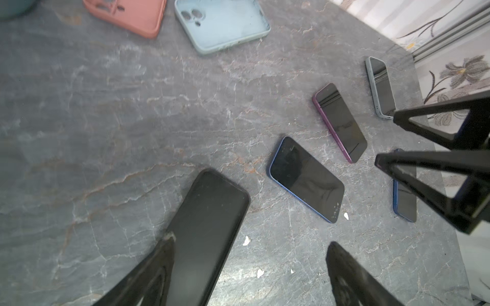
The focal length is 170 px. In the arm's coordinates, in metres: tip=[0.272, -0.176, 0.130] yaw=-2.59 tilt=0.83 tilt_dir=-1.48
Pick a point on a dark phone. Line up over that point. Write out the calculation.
Dark phone: at (296, 171)
Spot straight below the gripper: (203, 223)
Gap right in the image: about 0.134 m
Gap up in the image: about 0.063 m
Image right, in the arm's axes = (cos(yaw), sin(yaw)) = (cos(-2.59), sin(-2.59)) = (-0.852, -0.524)
Image up, in the arm's axes = (-sin(yaw), cos(yaw)) = (0.524, -0.852)
Move = gap right * image right + gap up * image up = 0.134 * (-0.852, -0.524) + 0.063 * (0.524, -0.852) = (-0.081, -0.124) m
Goal = tip + move = (0.272, -0.176) + (-0.081, -0.124) = (0.191, -0.300) m
Length of the move = sqrt((-0.081)^2 + (-0.124)^2) = 0.148 m
Lined up before moving (within 0.02 m)? 0.148 >= 0.02, so no
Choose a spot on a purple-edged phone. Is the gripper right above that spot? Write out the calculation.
Purple-edged phone: at (330, 105)
Spot straight below the gripper: (203, 223)
Gap right in the image: about 0.223 m
Gap up in the image: about 0.185 m
Image right, in the arm's axes = (cos(yaw), sin(yaw)) = (cos(-2.59), sin(-2.59)) = (-0.852, -0.524)
Image up, in the arm's axes = (-sin(yaw), cos(yaw)) = (0.524, -0.852)
Move = gap right * image right + gap up * image up = 0.223 * (-0.852, -0.524) + 0.185 * (0.524, -0.852) = (-0.093, -0.274) m
Goal = tip + move = (0.272, -0.176) + (-0.093, -0.274) = (0.179, -0.450) m
Length of the move = sqrt((-0.093)^2 + (-0.274)^2) = 0.289 m
Lined up (within 0.02 m)? 0.289 >= 0.02, so no
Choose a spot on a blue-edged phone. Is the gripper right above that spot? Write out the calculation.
Blue-edged phone: at (404, 198)
Spot straight below the gripper: (203, 223)
Gap right in the image: about 0.423 m
Gap up in the image: about 0.024 m
Image right, in the arm's axes = (cos(yaw), sin(yaw)) = (cos(-2.59), sin(-2.59)) = (-0.852, -0.524)
Image up, in the arm's axes = (-sin(yaw), cos(yaw)) = (0.524, -0.852)
Move = gap right * image right + gap up * image up = 0.423 * (-0.852, -0.524) + 0.024 * (0.524, -0.852) = (-0.348, -0.242) m
Goal = tip + move = (0.272, -0.176) + (-0.348, -0.242) = (-0.076, -0.418) m
Length of the move = sqrt((-0.348)^2 + (-0.242)^2) = 0.424 m
Lined up (within 0.02 m)? 0.424 >= 0.02, so no
